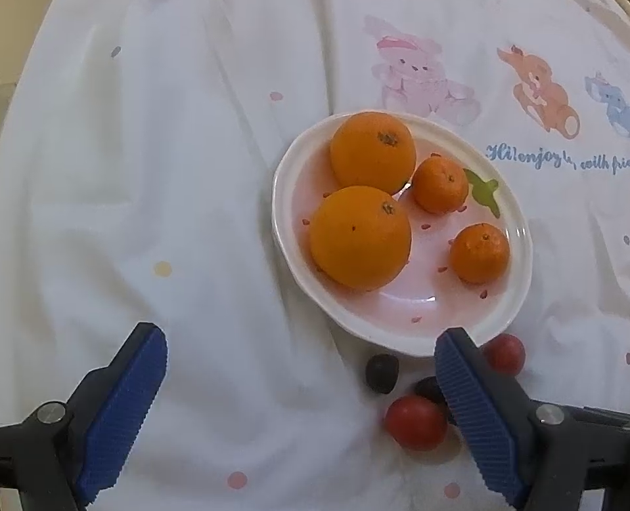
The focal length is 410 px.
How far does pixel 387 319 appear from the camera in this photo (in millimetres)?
253

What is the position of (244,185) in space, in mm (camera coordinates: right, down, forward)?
(-47, -47, 264)

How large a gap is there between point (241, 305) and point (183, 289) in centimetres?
3.4

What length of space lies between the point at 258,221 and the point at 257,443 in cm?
13.5

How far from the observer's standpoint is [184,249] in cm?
22.8

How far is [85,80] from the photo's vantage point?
0.26m

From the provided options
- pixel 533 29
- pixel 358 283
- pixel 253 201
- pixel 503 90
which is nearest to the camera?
pixel 358 283

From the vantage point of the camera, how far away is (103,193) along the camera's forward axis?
22.2 centimetres

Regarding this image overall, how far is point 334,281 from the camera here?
0.25 metres

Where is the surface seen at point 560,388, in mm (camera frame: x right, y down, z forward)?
(184, 103, 251)

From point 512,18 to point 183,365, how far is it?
1.928 ft

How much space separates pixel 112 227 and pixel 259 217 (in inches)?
3.66

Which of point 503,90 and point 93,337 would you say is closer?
point 93,337

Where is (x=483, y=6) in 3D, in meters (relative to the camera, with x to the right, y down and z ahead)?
(0.240, -0.340, 0.451)

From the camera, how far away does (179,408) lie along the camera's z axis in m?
0.20

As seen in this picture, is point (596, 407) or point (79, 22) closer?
point (596, 407)

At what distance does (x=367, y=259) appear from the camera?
0.23 m

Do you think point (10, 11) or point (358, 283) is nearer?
point (358, 283)

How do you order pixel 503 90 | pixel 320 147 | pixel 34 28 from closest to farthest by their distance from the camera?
pixel 320 147, pixel 503 90, pixel 34 28

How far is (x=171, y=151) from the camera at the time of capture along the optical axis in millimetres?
256

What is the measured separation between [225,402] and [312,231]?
0.11m

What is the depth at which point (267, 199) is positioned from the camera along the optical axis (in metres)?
0.27

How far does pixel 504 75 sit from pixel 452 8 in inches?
5.09
